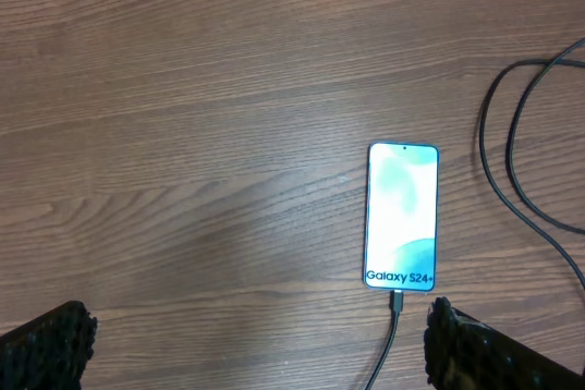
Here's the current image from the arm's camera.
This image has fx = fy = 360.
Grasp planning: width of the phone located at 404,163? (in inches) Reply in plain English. I'd say 2.9 inches.
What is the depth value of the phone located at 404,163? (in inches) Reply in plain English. I'd estimate 15.2 inches.
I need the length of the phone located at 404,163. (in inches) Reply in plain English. Roughly 6.2 inches at its longest.
